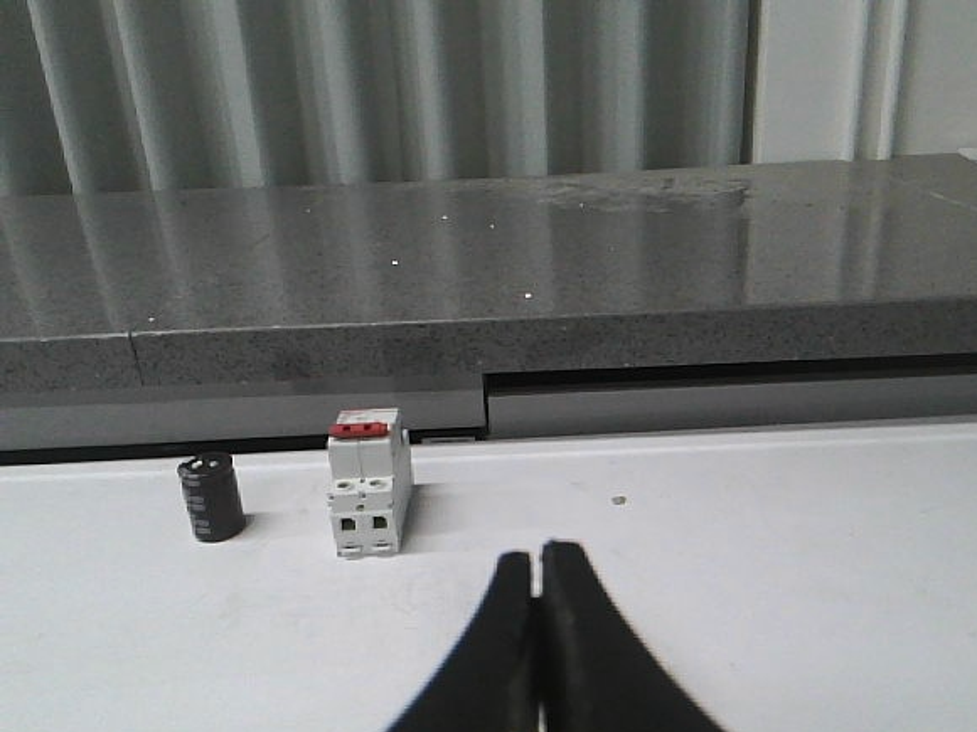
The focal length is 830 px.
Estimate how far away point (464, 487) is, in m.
0.540
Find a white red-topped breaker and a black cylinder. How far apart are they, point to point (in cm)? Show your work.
White red-topped breaker: at (368, 485), depth ≈ 45.5 cm
Black cylinder: at (211, 498), depth ≈ 47.9 cm
Offset in the image plane ≈ 9.5 cm
Depth offset = 47.9 − 45.5 = 2.4 cm
Distance = √(offset in the image plane² + depth offset²) = √(9.5² + 2.4²) = 9.8 cm
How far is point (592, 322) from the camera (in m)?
0.545
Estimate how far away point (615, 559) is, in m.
0.457
